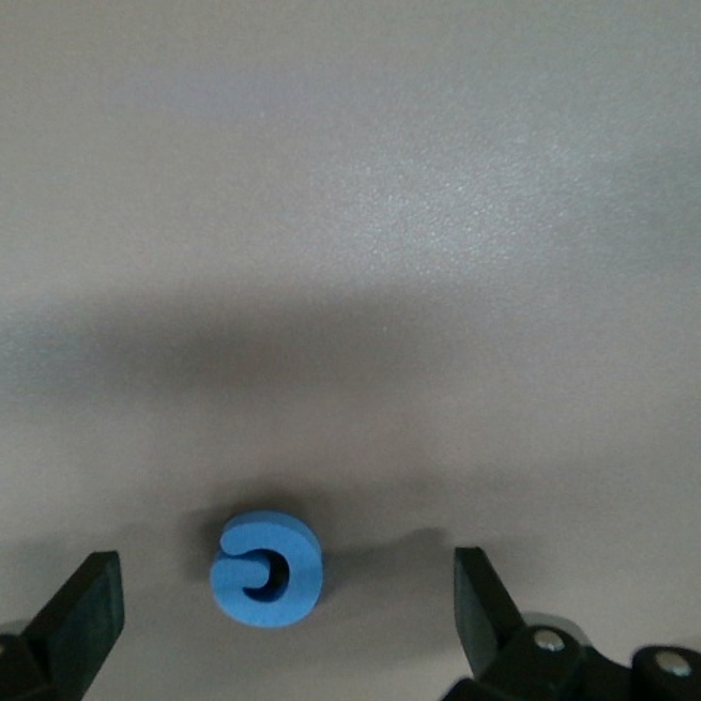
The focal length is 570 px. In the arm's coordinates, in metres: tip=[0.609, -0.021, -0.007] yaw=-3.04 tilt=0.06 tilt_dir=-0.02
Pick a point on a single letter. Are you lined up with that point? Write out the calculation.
Single letter: pixel (267, 568)
Where the gripper would land: (288, 558)
Offset right in the image ≈ -0.005 m
Offset up in the image ≈ 0.001 m
Image right, in the arm's axes = (cos(yaw), sin(yaw)) = (cos(-3.04), sin(-3.04)) = (-0.995, -0.101)
Image up, in the arm's axes = (-sin(yaw), cos(yaw)) = (0.101, -0.995)
Move = offset right × image right + offset up × image up = -0.005 × (-0.995, -0.101) + 0.001 × (0.101, -0.995) = (0.005, 0.000) m
New position = tip + move = (0.609, -0.021) + (0.005, 0.000) = (0.614, -0.021) m
Length of the move = √(0.005² + 0.000²) = 0.005 m
Lined up (within 0.02 m)? 0.005 < 0.02, so yes
